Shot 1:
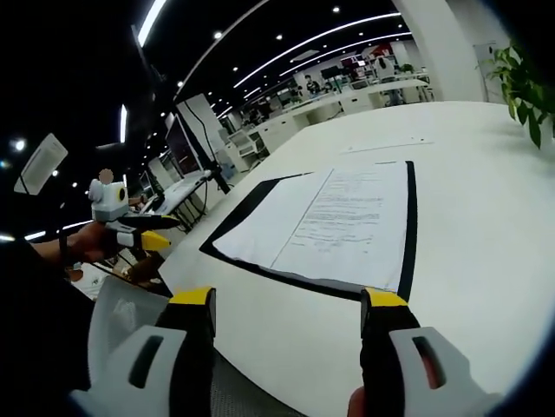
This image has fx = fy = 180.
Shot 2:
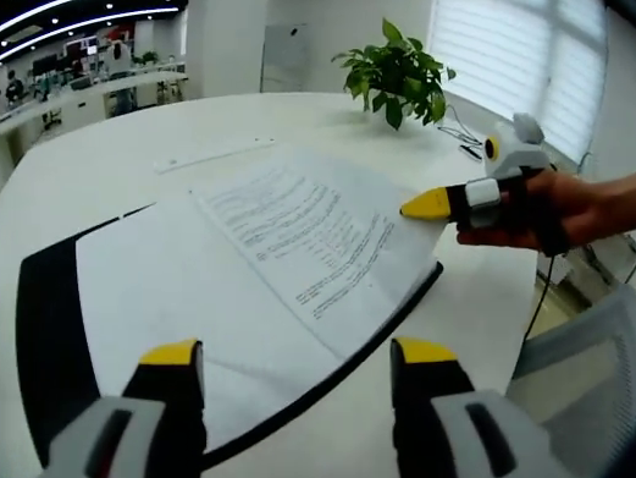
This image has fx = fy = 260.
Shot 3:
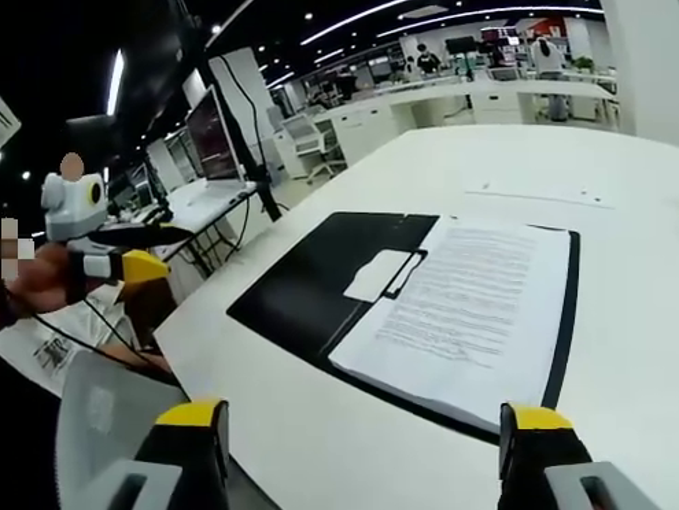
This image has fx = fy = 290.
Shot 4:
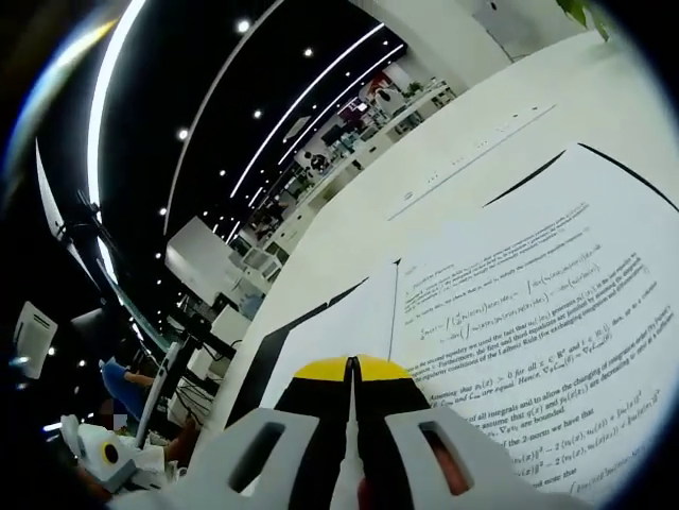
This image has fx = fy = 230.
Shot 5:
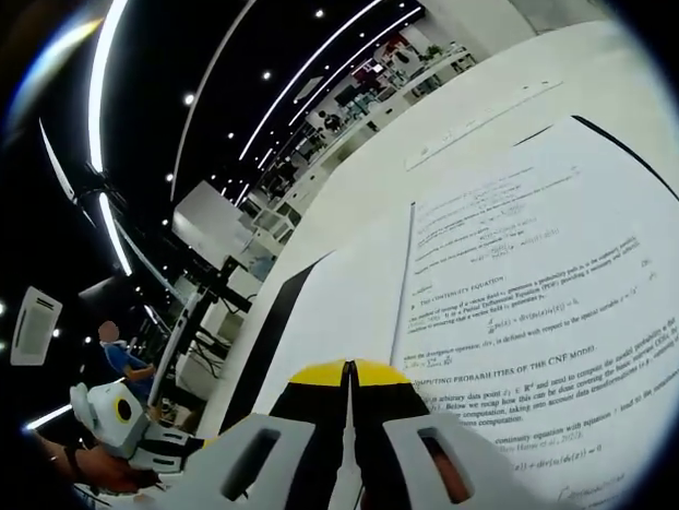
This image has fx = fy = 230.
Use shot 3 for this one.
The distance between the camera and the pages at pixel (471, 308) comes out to 0.282 metres.
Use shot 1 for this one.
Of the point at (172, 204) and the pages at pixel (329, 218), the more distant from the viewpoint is the point at (172, 204).
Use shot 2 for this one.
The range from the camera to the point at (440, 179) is 0.545 metres.
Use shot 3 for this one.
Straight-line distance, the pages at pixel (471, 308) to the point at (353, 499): 0.222 metres.
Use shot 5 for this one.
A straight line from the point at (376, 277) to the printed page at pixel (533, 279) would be 0.125 metres long.
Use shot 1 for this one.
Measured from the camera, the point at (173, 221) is 0.330 metres away.
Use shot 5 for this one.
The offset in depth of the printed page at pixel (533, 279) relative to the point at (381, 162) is -0.382 metres.
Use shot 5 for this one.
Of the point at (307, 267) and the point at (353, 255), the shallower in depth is the point at (353, 255).
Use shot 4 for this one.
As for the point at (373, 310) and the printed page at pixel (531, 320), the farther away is the point at (373, 310).
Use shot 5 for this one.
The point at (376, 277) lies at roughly 0.188 metres from the camera.
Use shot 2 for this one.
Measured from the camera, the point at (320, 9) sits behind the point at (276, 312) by 1.935 metres.
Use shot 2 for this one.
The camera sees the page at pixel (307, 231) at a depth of 0.307 metres.
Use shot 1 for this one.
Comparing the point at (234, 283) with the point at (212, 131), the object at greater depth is the point at (212, 131).
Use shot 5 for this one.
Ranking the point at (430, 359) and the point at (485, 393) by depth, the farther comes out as the point at (430, 359).
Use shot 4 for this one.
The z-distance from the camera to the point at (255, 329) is 0.454 metres.
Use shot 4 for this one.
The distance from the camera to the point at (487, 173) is 0.178 metres.
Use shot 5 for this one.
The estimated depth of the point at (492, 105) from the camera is 0.228 metres.
